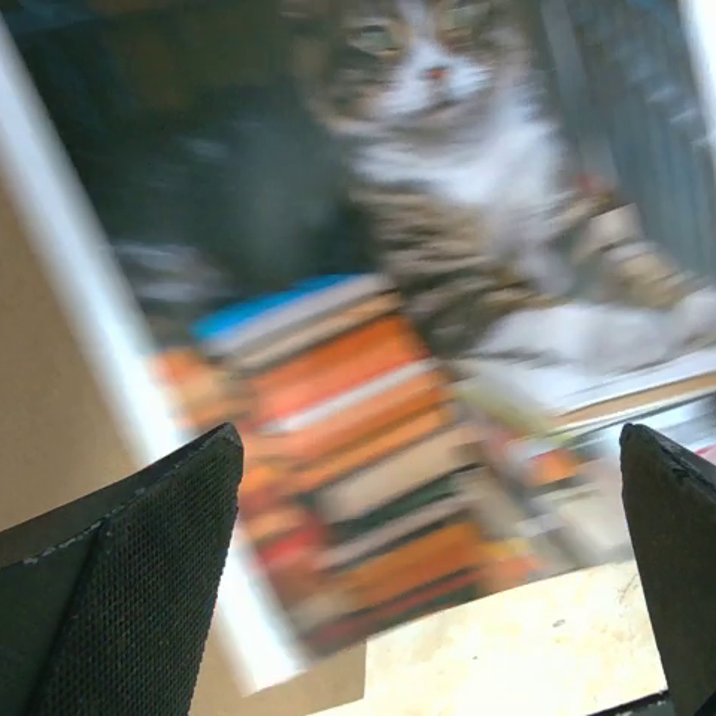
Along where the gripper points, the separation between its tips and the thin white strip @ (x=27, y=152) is 0.141 m.
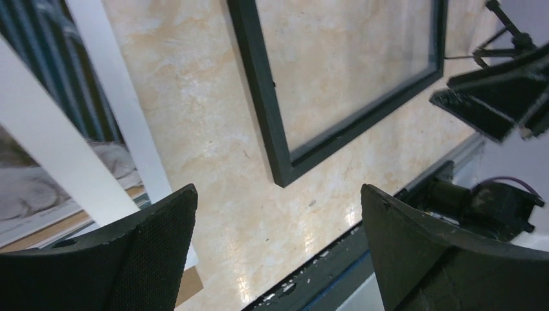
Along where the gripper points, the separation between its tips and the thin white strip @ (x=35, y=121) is 0.029 m.
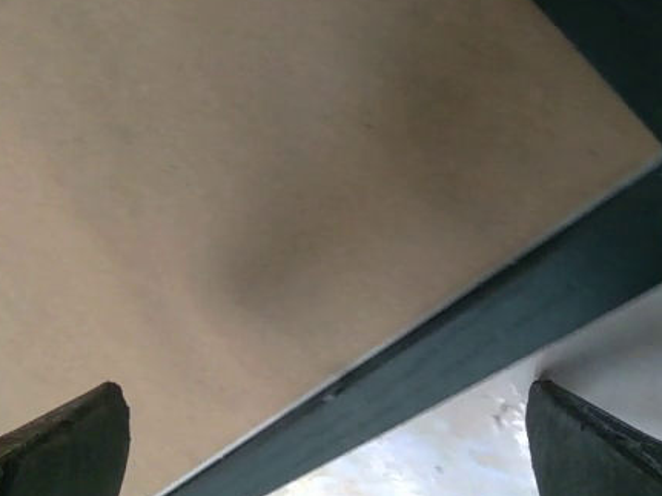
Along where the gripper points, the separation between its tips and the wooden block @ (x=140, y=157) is 0.048 m.
